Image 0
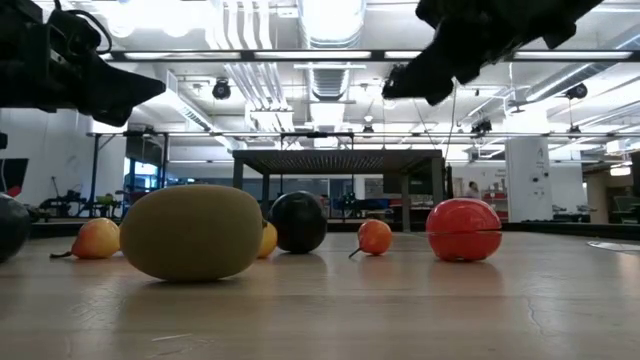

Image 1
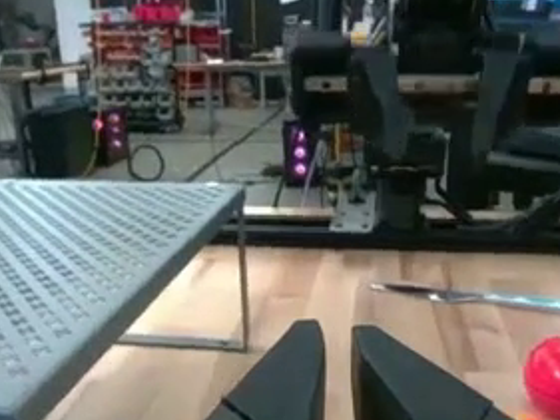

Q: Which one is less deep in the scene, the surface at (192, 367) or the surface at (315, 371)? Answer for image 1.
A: the surface at (315, 371)
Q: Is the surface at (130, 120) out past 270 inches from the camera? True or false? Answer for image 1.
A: false
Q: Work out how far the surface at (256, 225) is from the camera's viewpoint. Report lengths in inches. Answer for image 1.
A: 25.4 inches
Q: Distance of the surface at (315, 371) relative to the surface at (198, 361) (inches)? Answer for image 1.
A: 13.6 inches
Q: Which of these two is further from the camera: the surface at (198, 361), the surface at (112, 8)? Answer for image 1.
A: the surface at (112, 8)
